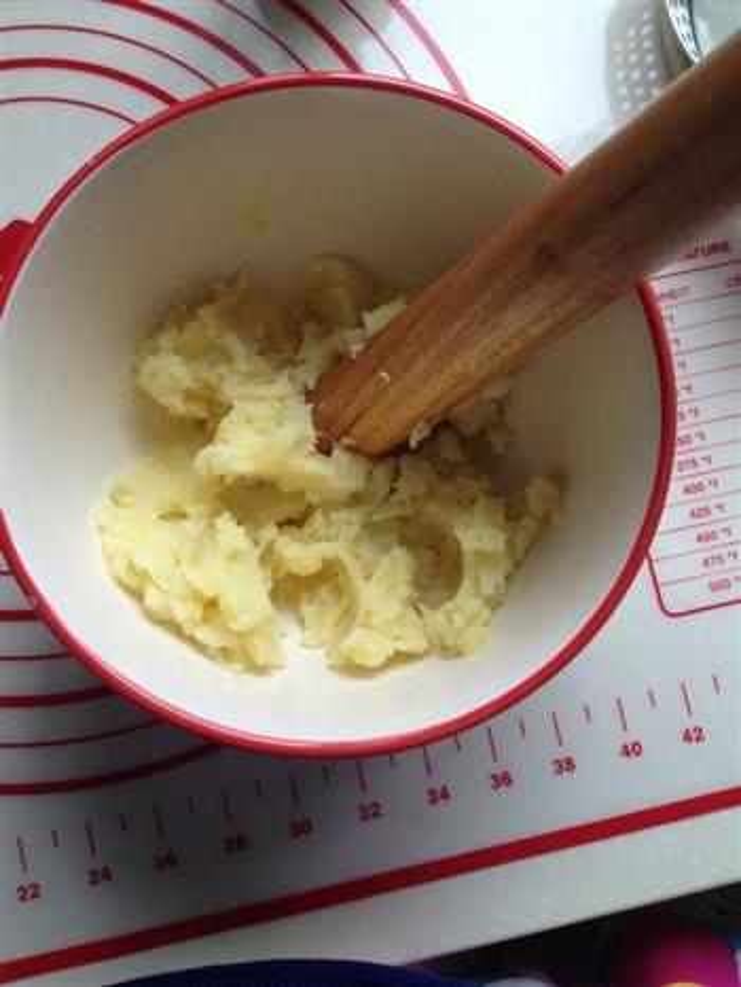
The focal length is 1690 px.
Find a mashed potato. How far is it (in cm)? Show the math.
Location: (299, 500)
Edges: (134, 369), (490, 615)
Span in pixels = √((490 − 134)² + (615 − 369)²) = 433 px
Actual span ≈ 11.9 cm
Distance = focal length × actual span ÷ span in pixels = 1690 × 11.9 ÷ 433 = 46.4 cm
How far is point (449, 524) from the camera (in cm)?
46.2
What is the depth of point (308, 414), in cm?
46.7
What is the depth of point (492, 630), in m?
0.447
